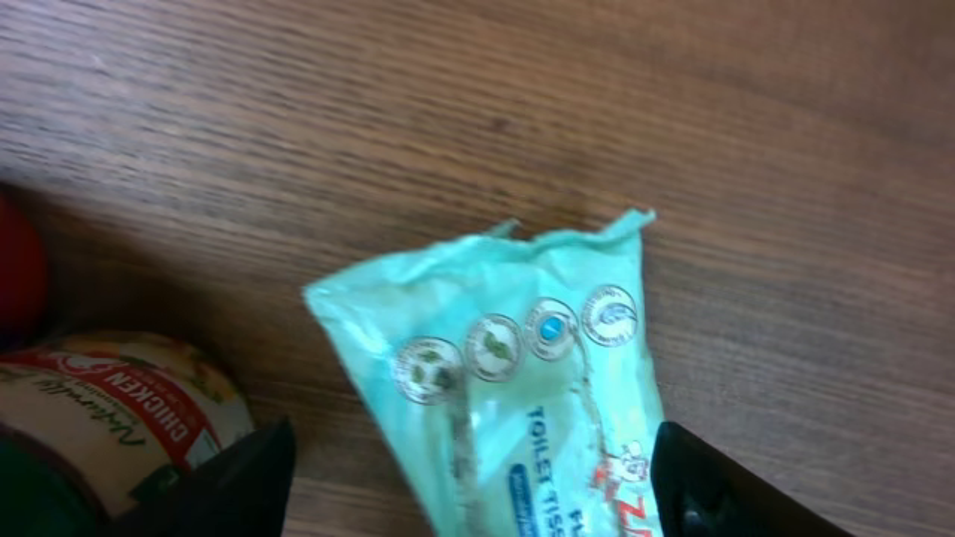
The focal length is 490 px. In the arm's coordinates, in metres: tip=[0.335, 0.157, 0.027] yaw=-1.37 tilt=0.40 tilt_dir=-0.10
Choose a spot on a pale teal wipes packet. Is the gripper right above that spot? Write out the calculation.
Pale teal wipes packet: at (485, 325)
Going straight down, the gripper lands at: (467, 428)
Offset right in the picture ≈ 0.004 m
Offset up in the picture ≈ 0.022 m
Picture right, in the arm's axes = (cos(yaw), sin(yaw)) = (cos(-1.37), sin(-1.37)) = (0.199, -0.980)
Picture up, in the arm's axes = (-sin(yaw), cos(yaw)) = (0.980, 0.199)
Move = offset right × picture right + offset up × picture up = 0.004 × (0.199, -0.980) + 0.022 × (0.980, 0.199) = (0.022, 0.000) m
Goal = tip + move = (0.335, 0.157) + (0.022, 0.000) = (0.357, 0.157) m
Length of the move = √(0.022² + 0.000²) = 0.022 m
Lined up (within 0.02 m)? 0.022 ≥ 0.02, so no
